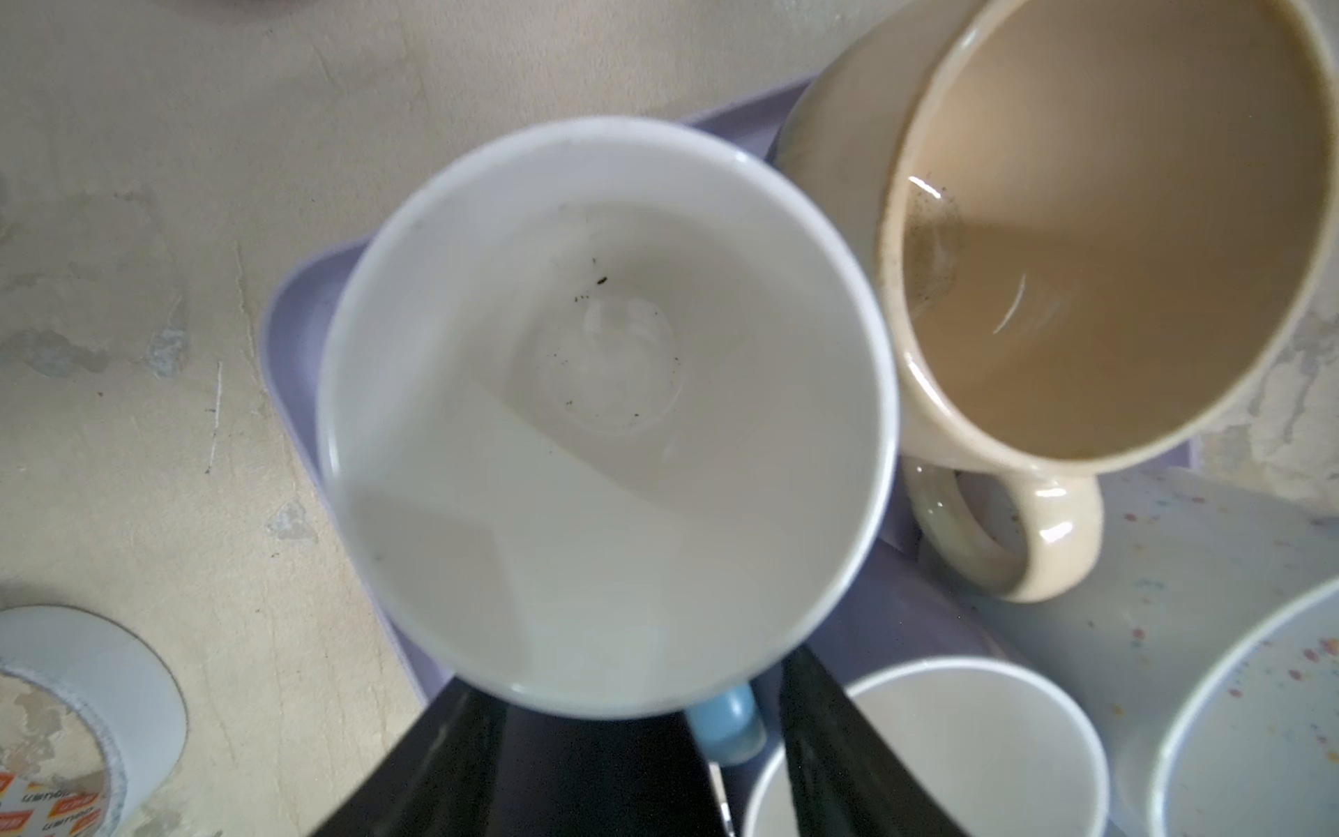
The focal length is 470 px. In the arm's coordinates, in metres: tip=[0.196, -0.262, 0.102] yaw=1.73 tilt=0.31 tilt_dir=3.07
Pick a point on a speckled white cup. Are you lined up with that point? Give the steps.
Speckled white cup: at (1188, 643)
Going straight down, the gripper lands at: (632, 507)
Gap right in the picture ≈ 0.110 m
Gap up in the picture ≈ 0.005 m, ignoring height (the point only appears below the landing spot because of the viewpoint)
Picture right, in the arm's axes = (cos(yaw), sin(yaw)) = (cos(1.73), sin(1.73)) = (-0.159, 0.987)
Picture up, in the arm's axes = (-sin(yaw), cos(yaw)) = (-0.987, -0.159)
Move = gap right * picture right + gap up * picture up = 0.110 * (-0.159, 0.987) + 0.005 * (-0.987, -0.159) = (-0.022, 0.108) m
Target = tip + move = (0.196, -0.262) + (-0.022, 0.108) = (0.174, -0.154) m
Length of the move = sqrt((-0.022)^2 + 0.108^2) = 0.110 m
Lined up (within 0.02 m)? 0.110 >= 0.02, so no
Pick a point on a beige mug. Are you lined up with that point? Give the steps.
Beige mug: at (1067, 167)
Going straight down, the gripper lands at: (632, 507)
Gap right in the picture ≈ 0.102 m
Gap up in the picture ≈ 0.099 m
Picture right, in the arm's axes = (cos(yaw), sin(yaw)) = (cos(1.73), sin(1.73)) = (-0.159, 0.987)
Picture up, in the arm's axes = (-sin(yaw), cos(yaw)) = (-0.987, -0.159)
Move = gap right * picture right + gap up * picture up = 0.102 * (-0.159, 0.987) + 0.099 * (-0.987, -0.159) = (-0.114, 0.085) m
Target = tip + move = (0.196, -0.262) + (-0.114, 0.085) = (0.082, -0.177) m
Length of the move = sqrt((-0.114)^2 + 0.085^2) = 0.142 m
Lined up (within 0.02 m)? 0.142 >= 0.02, so no
